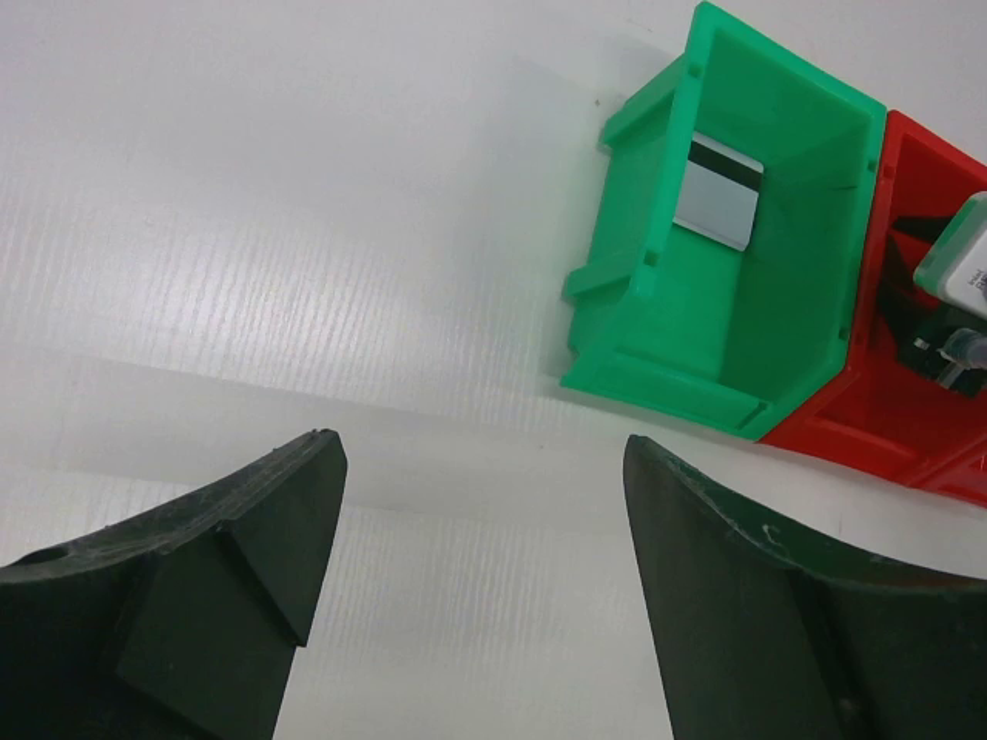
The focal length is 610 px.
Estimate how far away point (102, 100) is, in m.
0.260
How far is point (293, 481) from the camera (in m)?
0.113
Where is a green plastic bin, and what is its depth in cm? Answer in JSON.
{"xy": [714, 335], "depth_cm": 35.7}
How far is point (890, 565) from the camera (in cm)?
7.1
